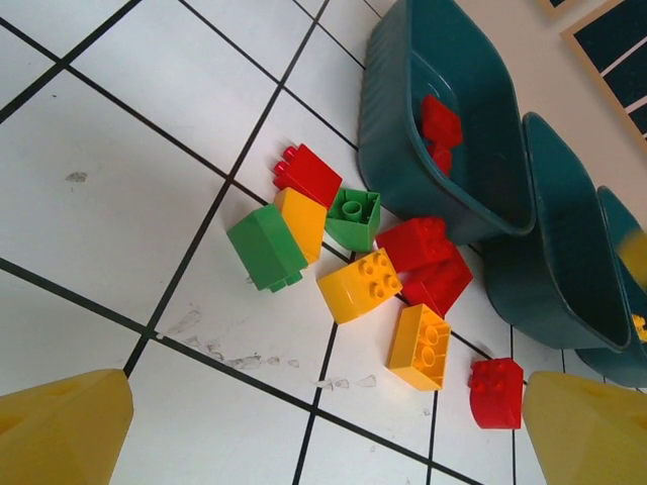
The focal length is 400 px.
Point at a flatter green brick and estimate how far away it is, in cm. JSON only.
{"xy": [270, 255], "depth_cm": 20.7}
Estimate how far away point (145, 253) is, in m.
0.193
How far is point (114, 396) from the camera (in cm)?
8.8
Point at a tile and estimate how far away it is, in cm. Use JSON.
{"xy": [108, 236], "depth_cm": 18.5}
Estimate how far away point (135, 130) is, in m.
0.211
